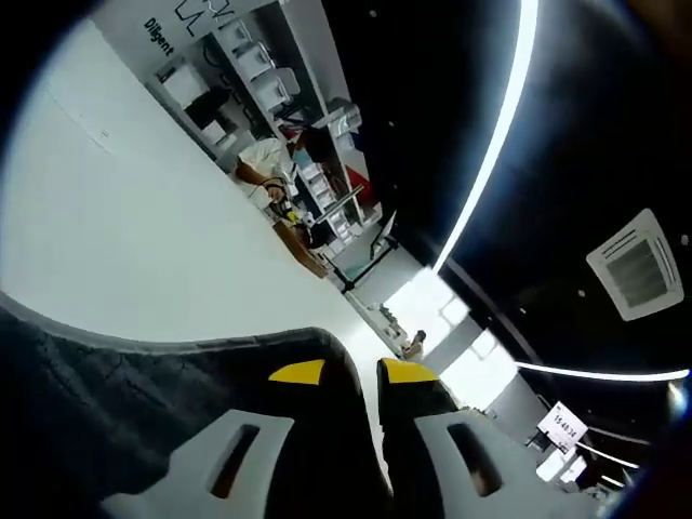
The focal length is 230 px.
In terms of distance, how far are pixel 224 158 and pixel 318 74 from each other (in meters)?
1.925

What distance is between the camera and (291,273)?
2.114 feet

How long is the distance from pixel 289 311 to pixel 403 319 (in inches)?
210.75

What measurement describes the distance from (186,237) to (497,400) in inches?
277.91

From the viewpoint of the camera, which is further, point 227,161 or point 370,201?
point 370,201

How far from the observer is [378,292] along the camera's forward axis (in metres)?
5.568

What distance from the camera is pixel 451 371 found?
15.889 ft

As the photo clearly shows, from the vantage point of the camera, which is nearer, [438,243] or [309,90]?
[309,90]

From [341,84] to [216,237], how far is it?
315.8cm

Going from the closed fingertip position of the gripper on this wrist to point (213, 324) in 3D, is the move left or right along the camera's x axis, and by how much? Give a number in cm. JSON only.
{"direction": "left", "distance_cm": 11.4}

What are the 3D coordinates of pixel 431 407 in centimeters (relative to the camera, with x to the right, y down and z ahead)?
(2.9, 5.3, 6.6)

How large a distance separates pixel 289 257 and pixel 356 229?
13.250 ft

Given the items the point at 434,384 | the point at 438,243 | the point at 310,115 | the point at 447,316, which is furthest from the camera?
the point at 447,316

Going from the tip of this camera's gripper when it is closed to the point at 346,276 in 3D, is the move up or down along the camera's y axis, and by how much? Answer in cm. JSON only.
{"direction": "down", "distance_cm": 9.6}

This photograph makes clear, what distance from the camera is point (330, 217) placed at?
362.2 cm

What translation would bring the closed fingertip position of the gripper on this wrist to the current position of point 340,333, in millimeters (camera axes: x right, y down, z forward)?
(-23, 146, 460)

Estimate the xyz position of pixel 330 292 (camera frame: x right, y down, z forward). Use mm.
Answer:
(-97, 167, 1140)

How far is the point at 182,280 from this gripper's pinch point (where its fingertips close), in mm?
154

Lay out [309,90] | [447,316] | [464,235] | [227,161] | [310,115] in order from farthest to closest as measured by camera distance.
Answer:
[447,316] > [464,235] > [310,115] > [309,90] > [227,161]

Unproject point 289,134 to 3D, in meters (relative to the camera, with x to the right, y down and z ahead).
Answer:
(-0.725, -1.492, 2.396)

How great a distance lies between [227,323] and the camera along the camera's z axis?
0.612 feet

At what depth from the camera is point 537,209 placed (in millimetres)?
1919

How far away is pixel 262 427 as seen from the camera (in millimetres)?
56

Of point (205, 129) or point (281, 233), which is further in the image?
point (205, 129)

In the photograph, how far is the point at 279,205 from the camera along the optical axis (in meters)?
1.128

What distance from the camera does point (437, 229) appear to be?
4115 mm

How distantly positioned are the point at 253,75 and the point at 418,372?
2.083 metres
